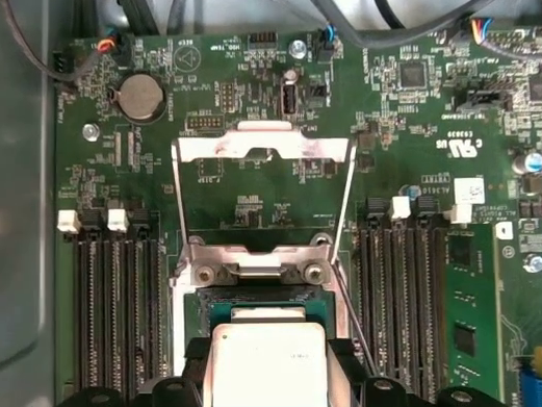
<question>Find which of point (x=160, y=384) and point (x=145, y=127) lies farther from the camera.</question>
<answer>point (x=145, y=127)</answer>
<question>Point (x=171, y=79) nearer to the lens than point (x=327, y=349)?</question>
<answer>no</answer>
<question>Is point (x=241, y=283) less than 9 inches out from the lens?</question>
<answer>yes</answer>
<question>Depth to point (x=363, y=117), please. A rough figure will do.</question>
<answer>7 inches</answer>
<question>How far away from the viewer does point (x=85, y=180) sit? A rough figure will do.</question>
<answer>7 inches</answer>
<question>Roughly how far is point (x=145, y=127) from point (x=160, y=384) in the actual scene? A rough figure will do.</question>
<answer>4 inches</answer>
